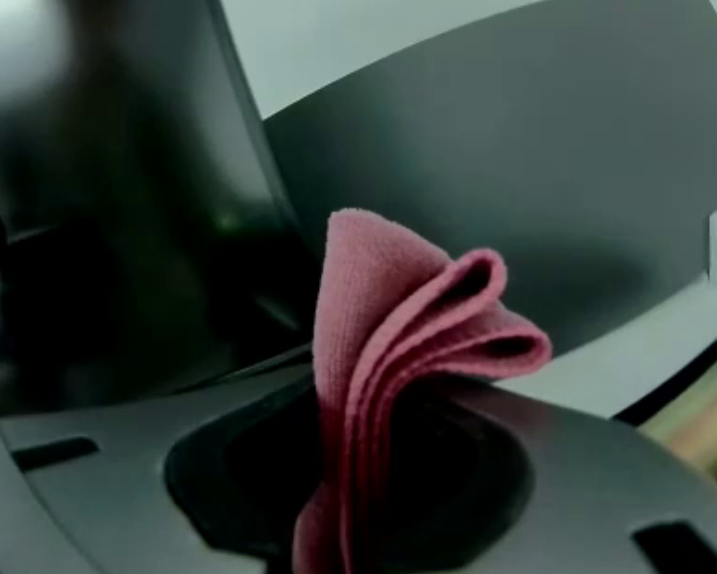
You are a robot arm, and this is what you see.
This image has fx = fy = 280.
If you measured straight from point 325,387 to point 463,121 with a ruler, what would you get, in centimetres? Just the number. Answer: 17
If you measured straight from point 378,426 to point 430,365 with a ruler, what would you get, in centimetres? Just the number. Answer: 3
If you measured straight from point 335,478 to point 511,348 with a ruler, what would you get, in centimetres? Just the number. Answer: 8
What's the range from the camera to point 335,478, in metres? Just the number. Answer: 0.10
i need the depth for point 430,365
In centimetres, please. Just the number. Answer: 9
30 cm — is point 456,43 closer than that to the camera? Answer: yep
